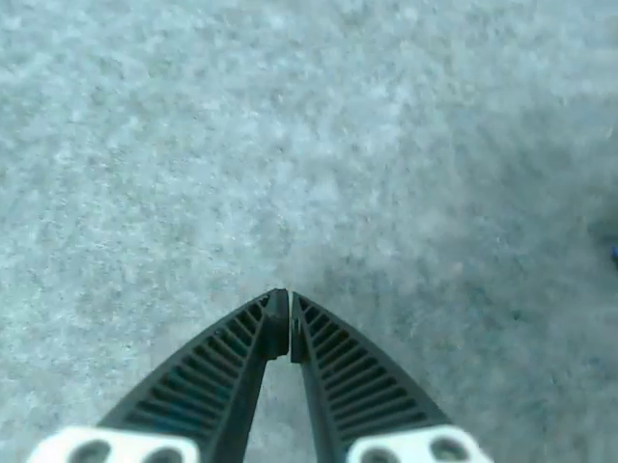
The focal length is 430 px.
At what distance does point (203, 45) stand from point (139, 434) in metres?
0.156

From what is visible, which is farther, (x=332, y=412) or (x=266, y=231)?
(x=266, y=231)

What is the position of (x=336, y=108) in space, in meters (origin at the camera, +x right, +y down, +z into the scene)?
(0.008, -0.049, 0.174)

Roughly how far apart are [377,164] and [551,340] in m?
0.088

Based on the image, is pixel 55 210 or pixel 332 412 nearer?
pixel 332 412

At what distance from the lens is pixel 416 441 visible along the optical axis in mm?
75

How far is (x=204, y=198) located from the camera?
16.6 centimetres

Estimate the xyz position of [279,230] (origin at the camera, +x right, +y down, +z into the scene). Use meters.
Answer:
(-0.014, -0.001, 0.162)

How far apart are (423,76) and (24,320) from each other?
17.6cm

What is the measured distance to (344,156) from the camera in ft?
0.554

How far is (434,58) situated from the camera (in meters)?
0.178

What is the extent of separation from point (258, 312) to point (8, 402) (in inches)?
3.91

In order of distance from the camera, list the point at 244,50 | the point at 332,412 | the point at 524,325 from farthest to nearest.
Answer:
the point at 244,50, the point at 524,325, the point at 332,412

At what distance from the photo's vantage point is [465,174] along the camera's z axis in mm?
166

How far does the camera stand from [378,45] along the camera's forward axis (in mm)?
180

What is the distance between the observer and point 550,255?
0.158 m

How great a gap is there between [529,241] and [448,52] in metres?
0.083

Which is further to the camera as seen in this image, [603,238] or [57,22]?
[57,22]

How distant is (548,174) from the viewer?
165mm

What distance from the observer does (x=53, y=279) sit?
0.159 m

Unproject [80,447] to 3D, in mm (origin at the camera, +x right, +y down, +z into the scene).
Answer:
(-39, 35, 71)

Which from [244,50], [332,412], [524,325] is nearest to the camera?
[332,412]

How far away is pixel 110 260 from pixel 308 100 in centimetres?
9.7
